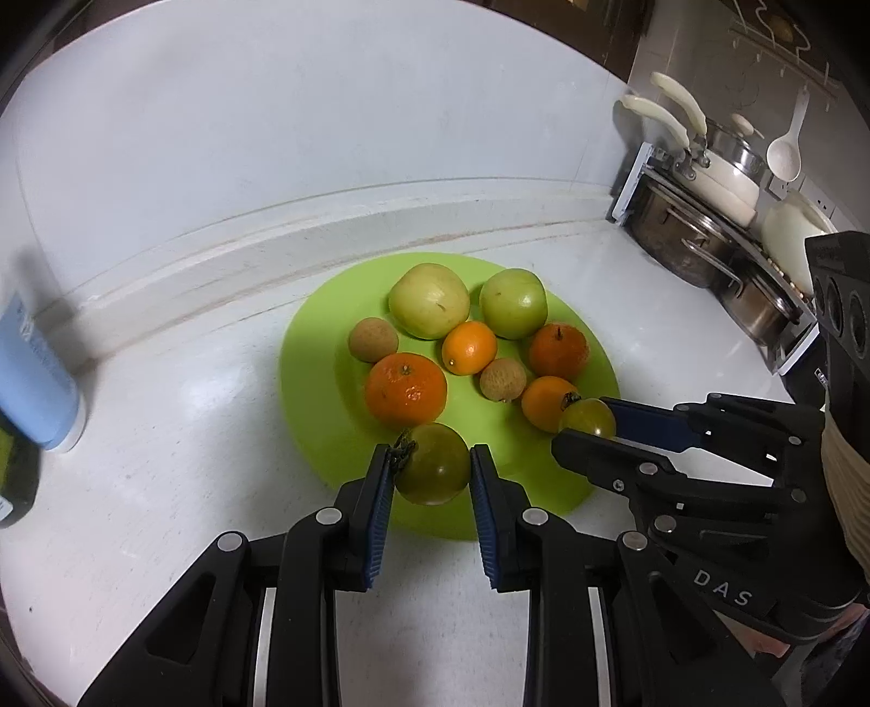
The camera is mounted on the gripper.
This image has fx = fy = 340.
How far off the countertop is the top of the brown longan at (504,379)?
29 mm.
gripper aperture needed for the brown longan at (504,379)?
27 mm.
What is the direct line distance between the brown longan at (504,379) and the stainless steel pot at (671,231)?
435 mm.
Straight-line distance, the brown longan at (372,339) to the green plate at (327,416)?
52 mm.
